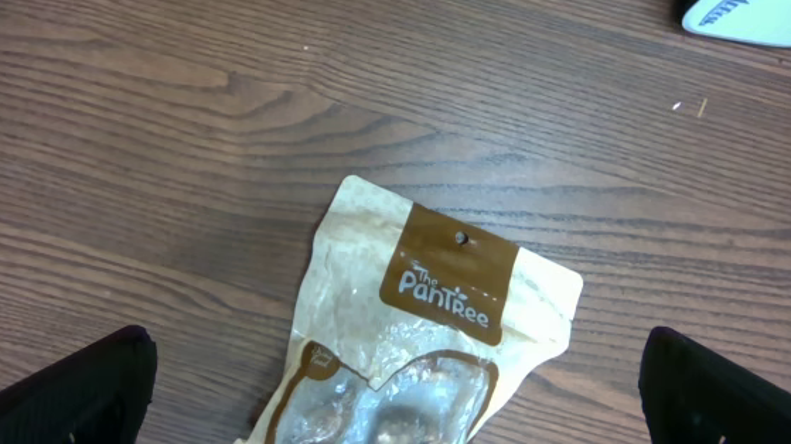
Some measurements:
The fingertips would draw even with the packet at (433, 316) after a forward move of 136 millimetres.
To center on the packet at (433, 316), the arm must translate right.
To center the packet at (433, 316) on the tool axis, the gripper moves 24 millimetres right and 109 millimetres down.
